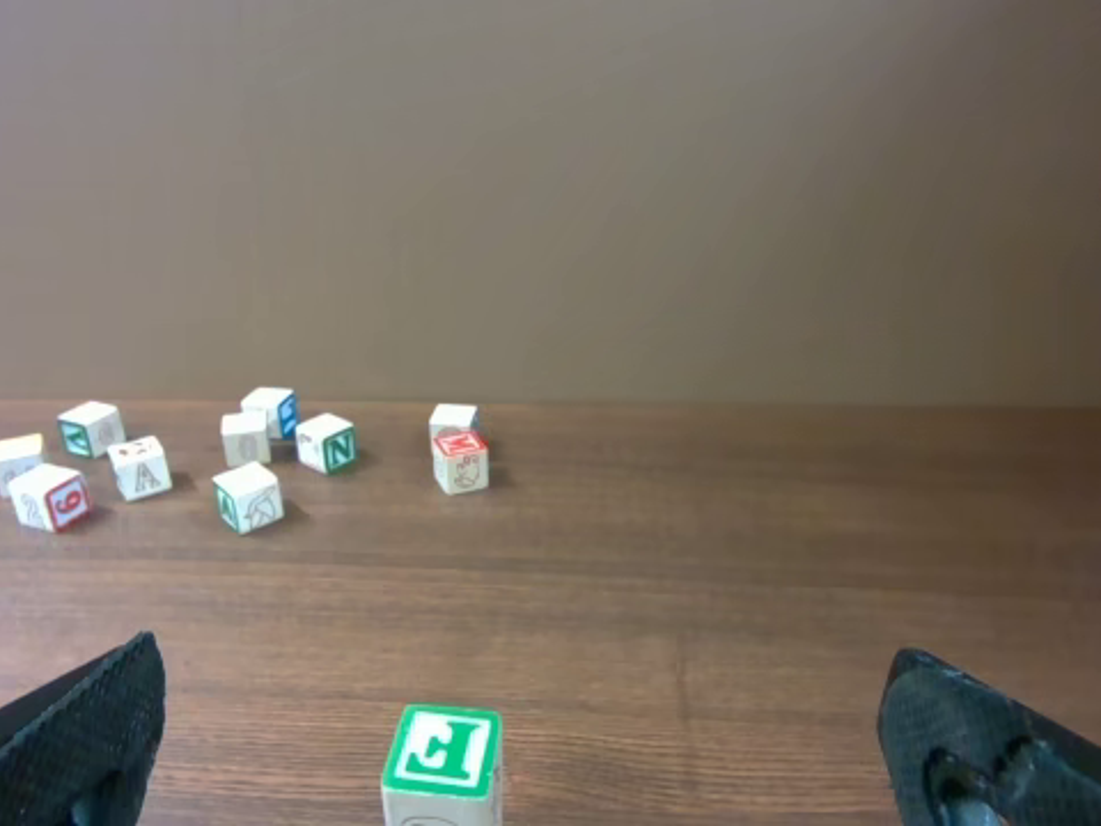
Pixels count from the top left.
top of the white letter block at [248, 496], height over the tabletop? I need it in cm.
It reaches 3.0 centimetres.
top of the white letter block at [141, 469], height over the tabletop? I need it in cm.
It reaches 3.0 centimetres.
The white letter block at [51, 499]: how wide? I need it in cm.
About 4.4 centimetres across.
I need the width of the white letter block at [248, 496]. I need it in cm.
My estimate is 4.1 centimetres.
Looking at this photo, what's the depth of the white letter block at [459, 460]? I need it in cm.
About 49.8 centimetres.
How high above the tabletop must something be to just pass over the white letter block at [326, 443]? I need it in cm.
It reaches 3.0 centimetres.
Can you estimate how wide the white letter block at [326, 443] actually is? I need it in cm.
The white letter block at [326, 443]: about 4.3 centimetres.
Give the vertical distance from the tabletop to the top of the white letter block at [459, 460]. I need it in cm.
It reaches 3.0 centimetres.
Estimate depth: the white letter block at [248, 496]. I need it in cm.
The depth is 45.6 centimetres.
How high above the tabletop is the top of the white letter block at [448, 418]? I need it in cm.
Its top is 3.1 centimetres up.
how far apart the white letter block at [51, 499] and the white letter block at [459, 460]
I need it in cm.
Estimated: 25.4 centimetres.
